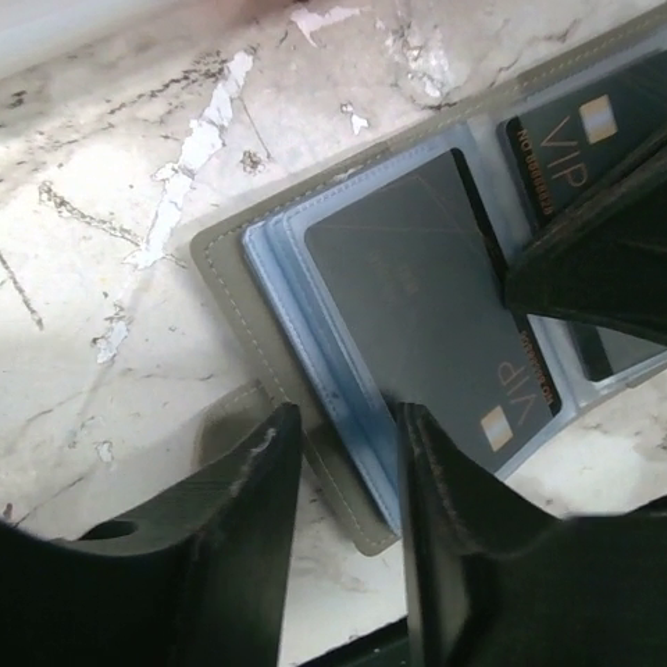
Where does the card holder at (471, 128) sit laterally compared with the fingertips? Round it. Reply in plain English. 3 cm to the right, more or less.
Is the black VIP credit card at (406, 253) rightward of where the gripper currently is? Yep.
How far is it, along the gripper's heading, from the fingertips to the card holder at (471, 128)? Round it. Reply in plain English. 7 cm from the fingertips.
